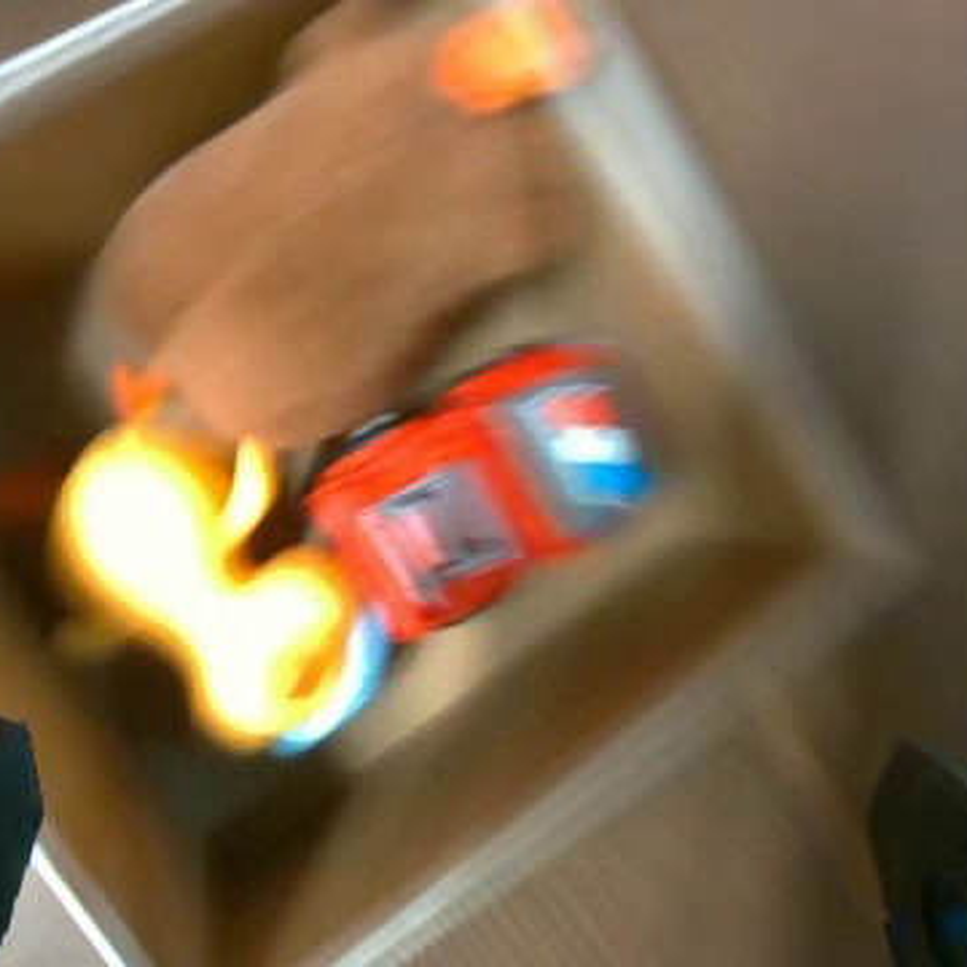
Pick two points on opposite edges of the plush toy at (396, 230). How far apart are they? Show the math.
Actual size ≈ 6.6 cm
Endpoints: (276, 94), (466, 309)
Apparent size = √((466 - 276)² + (309 - 94)²) = 287 px
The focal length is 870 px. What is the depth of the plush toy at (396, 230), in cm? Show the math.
Depth = focal length · actual size / apparent size = 870 · 6.6 / 287 = 20.0 cm
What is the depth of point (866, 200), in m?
0.333
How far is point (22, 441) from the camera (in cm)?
26.4
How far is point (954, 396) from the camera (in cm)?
33.7
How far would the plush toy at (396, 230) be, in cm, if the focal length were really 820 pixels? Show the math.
Depth = focal length · actual size / apparent size = 820 · 6.6 / 287 = 18.9 cm
